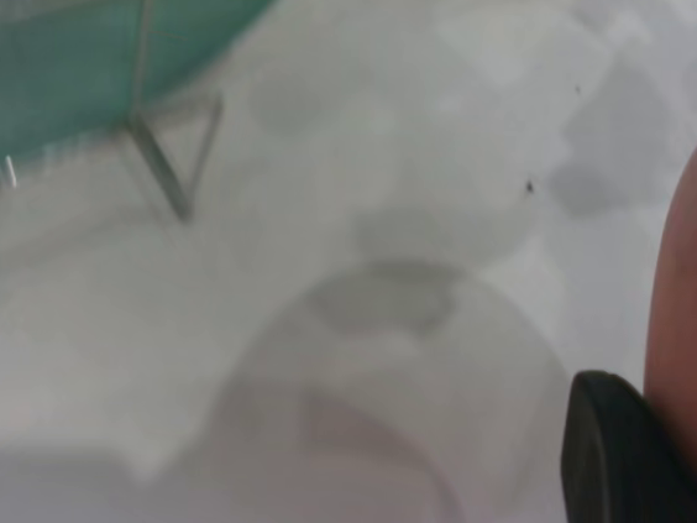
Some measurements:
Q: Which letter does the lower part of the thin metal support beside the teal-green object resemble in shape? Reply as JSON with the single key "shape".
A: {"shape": "V"}
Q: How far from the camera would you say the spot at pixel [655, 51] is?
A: 42.8 centimetres
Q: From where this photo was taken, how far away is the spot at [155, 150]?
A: 29.7 centimetres
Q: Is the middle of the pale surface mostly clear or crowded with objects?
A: Mostly clear
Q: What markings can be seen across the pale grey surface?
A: It has soft, blotchy darker grey patches and a couple of tiny dark specks.
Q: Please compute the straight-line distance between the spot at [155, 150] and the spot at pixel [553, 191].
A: 19.1 centimetres
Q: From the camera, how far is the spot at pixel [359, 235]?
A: 32.4 centimetres
